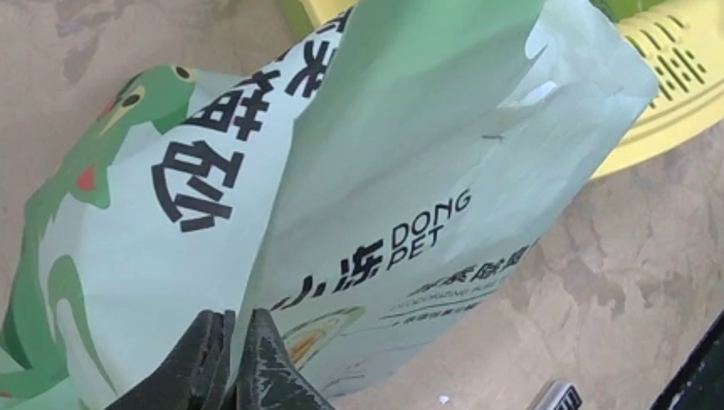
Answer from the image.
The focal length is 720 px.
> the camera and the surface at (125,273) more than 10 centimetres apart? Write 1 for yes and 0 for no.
1
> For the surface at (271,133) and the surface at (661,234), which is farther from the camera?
It would be the surface at (661,234).
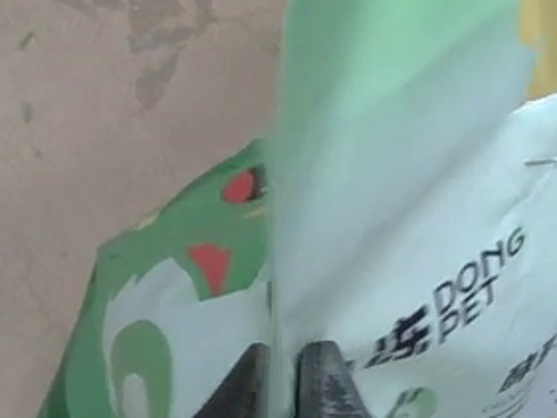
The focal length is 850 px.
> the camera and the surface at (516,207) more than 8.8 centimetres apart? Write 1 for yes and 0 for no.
1
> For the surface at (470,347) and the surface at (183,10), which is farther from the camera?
It would be the surface at (183,10).
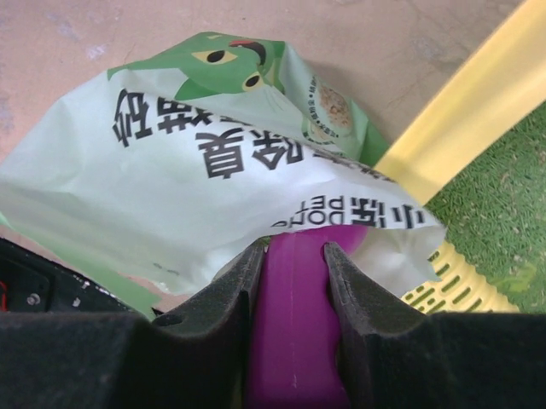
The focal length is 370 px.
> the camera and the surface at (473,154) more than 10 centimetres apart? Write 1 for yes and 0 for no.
1
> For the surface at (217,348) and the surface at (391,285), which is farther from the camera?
It would be the surface at (391,285).
